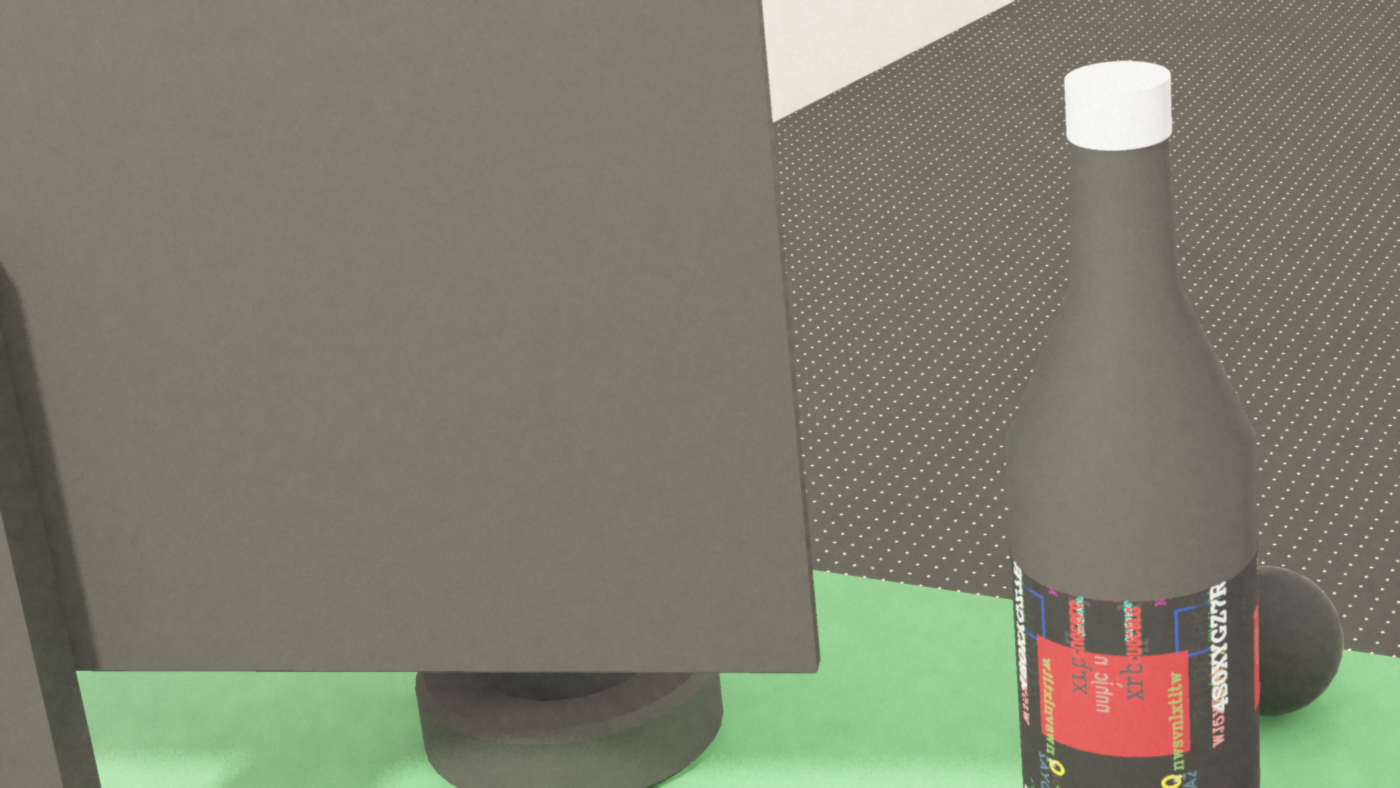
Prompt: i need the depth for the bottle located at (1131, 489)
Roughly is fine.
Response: Approximately 76 centimeters

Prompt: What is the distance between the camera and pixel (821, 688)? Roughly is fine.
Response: Approximately 104 centimeters

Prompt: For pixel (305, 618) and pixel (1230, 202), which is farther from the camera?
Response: Pixel (1230, 202)

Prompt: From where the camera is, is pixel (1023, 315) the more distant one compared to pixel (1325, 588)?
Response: Yes

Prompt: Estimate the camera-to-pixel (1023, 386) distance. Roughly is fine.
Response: Approximately 363 centimeters

